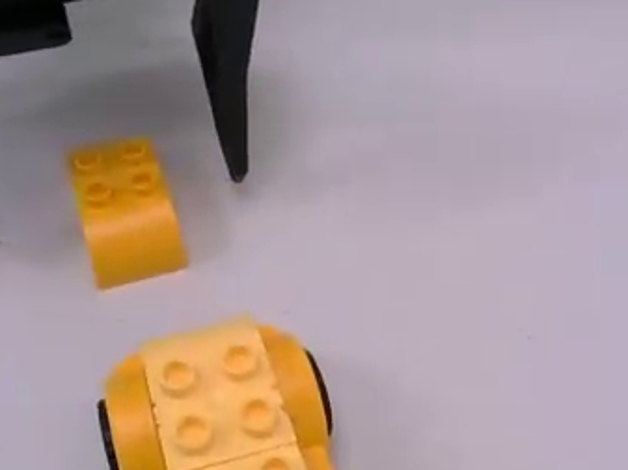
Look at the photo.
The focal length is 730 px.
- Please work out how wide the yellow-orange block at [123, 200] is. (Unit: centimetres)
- Roughly 3cm.
